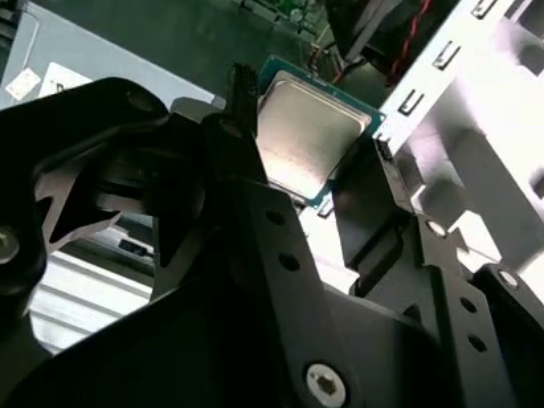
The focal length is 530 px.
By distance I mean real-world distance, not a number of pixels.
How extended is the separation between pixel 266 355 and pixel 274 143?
8.9 cm

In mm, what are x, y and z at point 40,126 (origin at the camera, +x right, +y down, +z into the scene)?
(-40, -13, 88)

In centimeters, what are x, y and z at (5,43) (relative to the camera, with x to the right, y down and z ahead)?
(-18.4, -11.1, 34.9)

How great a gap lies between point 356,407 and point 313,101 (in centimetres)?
9.2

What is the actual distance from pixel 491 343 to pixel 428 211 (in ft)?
1.16

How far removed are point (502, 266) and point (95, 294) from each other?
20.6 centimetres

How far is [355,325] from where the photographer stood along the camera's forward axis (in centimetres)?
8.6

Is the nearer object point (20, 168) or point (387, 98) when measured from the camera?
point (20, 168)

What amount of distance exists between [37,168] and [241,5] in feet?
0.96

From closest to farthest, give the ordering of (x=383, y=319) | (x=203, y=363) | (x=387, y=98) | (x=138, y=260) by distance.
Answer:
1. (x=203, y=363)
2. (x=383, y=319)
3. (x=387, y=98)
4. (x=138, y=260)

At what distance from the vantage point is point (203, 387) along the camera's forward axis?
0.07m

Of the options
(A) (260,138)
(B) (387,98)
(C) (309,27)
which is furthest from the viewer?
(C) (309,27)

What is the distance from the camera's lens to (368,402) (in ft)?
0.24

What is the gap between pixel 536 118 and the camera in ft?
1.28

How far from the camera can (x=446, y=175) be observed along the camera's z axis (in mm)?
419

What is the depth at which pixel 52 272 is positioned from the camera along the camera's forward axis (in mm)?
258

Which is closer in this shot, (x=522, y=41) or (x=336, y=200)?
(x=336, y=200)

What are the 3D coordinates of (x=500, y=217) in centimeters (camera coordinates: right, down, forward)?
(14.2, 0.8, 32.7)

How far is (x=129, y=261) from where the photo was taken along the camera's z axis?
0.838 feet

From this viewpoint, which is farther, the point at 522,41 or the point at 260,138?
the point at 522,41

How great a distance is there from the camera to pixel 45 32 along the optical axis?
0.20m

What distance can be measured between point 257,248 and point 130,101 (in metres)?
0.04

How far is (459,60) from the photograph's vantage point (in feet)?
0.63
